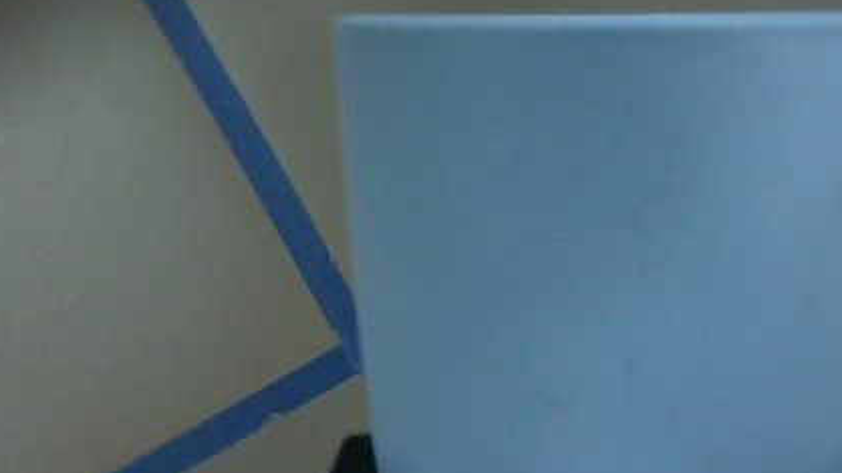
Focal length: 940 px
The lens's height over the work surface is twenty-seven centimetres.
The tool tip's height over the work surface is eleven centimetres.
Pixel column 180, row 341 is zero centimetres above the work surface.
